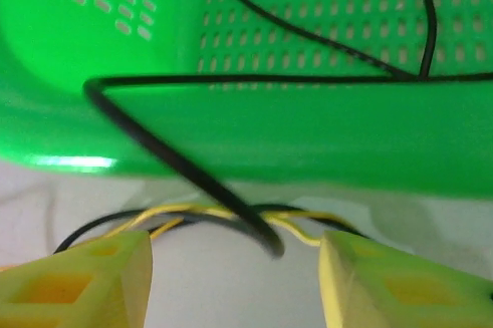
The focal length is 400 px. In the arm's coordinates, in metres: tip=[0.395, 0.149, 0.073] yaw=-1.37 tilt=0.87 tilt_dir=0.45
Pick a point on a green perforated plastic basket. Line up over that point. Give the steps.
Green perforated plastic basket: at (312, 130)
Going straight down, the gripper lands at: (280, 255)
Offset right in the image ≈ 0.023 m
Offset up in the image ≈ 0.016 m
Image right, in the arm's axes = (cos(yaw), sin(yaw)) = (cos(-1.37), sin(-1.37)) = (0.199, -0.980)
Image up, in the arm's axes = (-sin(yaw), cos(yaw)) = (0.980, 0.199)
Move = offset right × image right + offset up × image up = 0.023 × (0.199, -0.980) + 0.016 × (0.980, 0.199) = (0.020, -0.019) m
Goal = tip + move = (0.395, 0.149) + (0.020, -0.019) = (0.415, 0.130) m
Distance to move = √(0.020² + (-0.019)²) = 0.028 m
Lined up to begin with (within 0.02 m)? 0.028 ≥ 0.02, so no
